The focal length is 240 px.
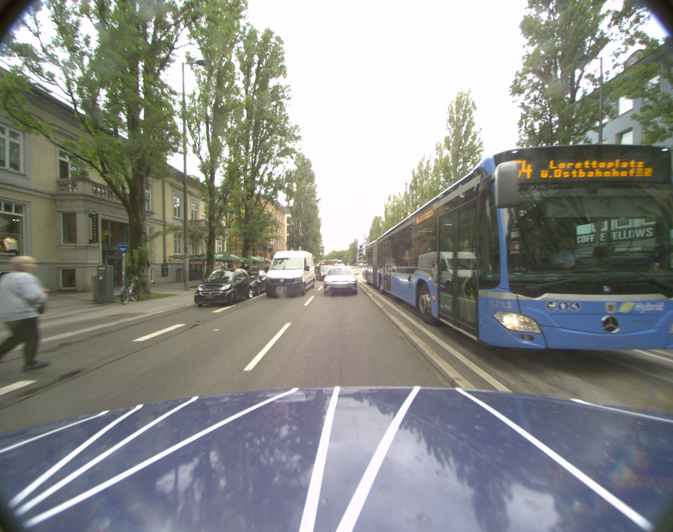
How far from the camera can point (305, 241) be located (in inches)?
2254

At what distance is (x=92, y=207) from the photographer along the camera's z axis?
547 inches

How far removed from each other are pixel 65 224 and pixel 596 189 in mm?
22432

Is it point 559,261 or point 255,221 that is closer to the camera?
point 559,261

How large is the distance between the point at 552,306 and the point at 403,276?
13.5 feet

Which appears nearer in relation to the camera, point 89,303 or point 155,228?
point 89,303

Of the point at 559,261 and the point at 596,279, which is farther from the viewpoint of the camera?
the point at 559,261

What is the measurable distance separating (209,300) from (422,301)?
25.9 feet

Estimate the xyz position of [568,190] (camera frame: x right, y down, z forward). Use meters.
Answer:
(3.22, -1.09, 3.30)

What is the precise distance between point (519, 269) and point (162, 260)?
84.7 feet

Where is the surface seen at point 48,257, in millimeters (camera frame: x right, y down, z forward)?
(-16135, -633, 13201)

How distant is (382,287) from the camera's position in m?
10.8

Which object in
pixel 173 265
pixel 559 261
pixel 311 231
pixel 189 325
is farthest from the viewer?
pixel 311 231

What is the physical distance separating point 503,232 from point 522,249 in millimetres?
1927

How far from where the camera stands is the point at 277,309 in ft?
30.6

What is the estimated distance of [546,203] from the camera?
127 inches

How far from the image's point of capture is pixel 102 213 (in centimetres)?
1444

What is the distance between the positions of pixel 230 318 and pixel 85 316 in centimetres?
514

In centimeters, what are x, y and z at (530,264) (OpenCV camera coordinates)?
(377, -8, 462)

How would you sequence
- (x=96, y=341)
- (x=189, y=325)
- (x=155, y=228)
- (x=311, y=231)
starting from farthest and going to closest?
(x=311, y=231)
(x=155, y=228)
(x=189, y=325)
(x=96, y=341)

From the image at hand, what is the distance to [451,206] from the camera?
160 inches

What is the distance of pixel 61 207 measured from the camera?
44.3 feet

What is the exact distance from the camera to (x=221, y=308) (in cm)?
964
